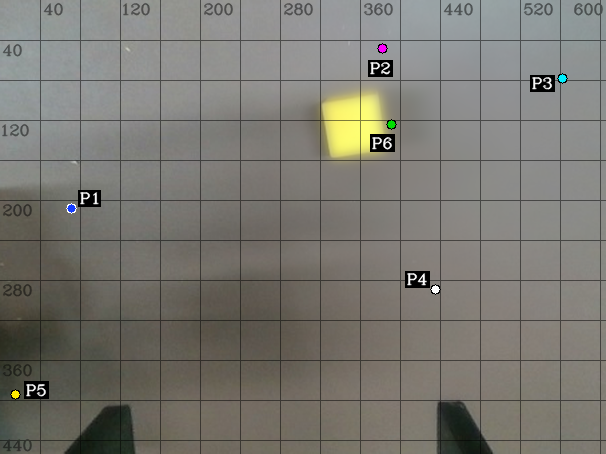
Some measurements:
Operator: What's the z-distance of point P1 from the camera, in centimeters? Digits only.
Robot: 57.0
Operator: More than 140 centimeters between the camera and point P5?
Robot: no
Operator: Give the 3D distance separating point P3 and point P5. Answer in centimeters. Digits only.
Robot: 72.8
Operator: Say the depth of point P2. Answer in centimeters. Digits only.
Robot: 47.0
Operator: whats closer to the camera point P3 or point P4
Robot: point P3
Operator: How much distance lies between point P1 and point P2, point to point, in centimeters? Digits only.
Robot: 36.9
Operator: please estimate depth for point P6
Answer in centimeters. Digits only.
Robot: 49.2
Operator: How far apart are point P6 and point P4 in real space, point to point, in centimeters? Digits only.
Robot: 17.9
